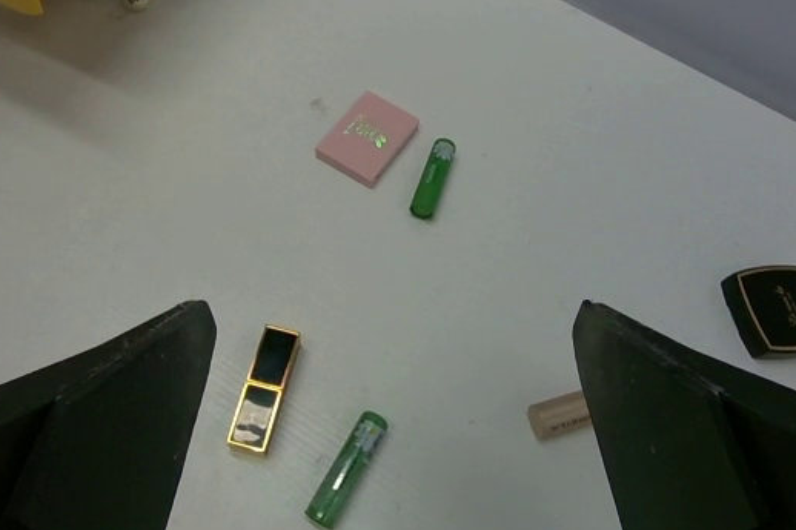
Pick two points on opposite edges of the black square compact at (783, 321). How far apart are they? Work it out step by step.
Real size ≈ 6.4 cm
Edge pixels: (765, 266), (794, 352)
Size in the image = √((794 − 765)² + (352 − 266)²) = 91 px
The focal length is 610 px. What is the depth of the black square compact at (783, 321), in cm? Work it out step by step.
Depth = focal length × real size / size in the image = 610 × 6.4 / 91 = 42.9 cm
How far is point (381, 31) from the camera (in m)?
0.54
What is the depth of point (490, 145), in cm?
49.3
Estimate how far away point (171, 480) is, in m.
0.12
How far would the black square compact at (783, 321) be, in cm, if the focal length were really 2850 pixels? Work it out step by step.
Depth = focal length × real size / size in the image = 2850 × 6.4 / 91 = 200.4 cm
